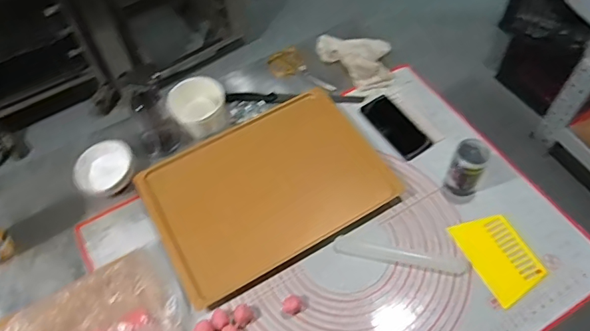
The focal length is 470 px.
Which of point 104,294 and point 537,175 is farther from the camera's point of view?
point 537,175

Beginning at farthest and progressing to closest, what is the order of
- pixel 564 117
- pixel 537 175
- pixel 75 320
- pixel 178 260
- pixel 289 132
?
1. pixel 537 175
2. pixel 564 117
3. pixel 289 132
4. pixel 178 260
5. pixel 75 320

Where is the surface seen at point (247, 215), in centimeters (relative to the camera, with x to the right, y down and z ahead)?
(-9.1, 9.5, 90.7)

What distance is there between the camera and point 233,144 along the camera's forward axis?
3.222 feet

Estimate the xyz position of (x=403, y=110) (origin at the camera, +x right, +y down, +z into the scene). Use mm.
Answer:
(234, -120, 1017)

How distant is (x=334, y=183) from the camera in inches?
36.10

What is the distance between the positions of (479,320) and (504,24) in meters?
1.483

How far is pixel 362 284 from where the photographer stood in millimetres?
817

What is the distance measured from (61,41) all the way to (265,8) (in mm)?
1030

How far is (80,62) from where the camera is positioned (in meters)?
1.931

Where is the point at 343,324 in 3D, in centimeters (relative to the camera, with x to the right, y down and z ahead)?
(8.1, 26.6, 78.7)

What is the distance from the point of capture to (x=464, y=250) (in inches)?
32.60

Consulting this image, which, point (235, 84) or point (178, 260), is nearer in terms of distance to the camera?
point (178, 260)

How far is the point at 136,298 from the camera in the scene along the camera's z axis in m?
0.765

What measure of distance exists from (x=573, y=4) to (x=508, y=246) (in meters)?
1.030

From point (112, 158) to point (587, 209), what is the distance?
1713mm

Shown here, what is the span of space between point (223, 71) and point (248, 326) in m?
1.833

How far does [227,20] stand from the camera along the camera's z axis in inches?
83.21

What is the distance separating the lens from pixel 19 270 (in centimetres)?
86.4

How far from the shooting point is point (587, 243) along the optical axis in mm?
832

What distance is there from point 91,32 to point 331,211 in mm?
1378

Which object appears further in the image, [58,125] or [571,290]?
[58,125]

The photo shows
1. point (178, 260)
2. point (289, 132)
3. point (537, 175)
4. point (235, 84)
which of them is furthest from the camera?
point (235, 84)
